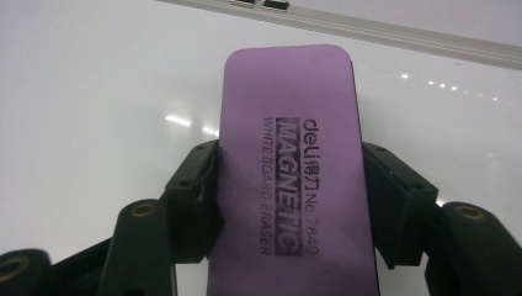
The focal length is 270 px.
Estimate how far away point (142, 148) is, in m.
0.15
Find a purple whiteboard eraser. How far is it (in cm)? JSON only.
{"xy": [294, 246], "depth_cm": 7.5}
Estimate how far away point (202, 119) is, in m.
0.16
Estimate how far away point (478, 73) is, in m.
0.16
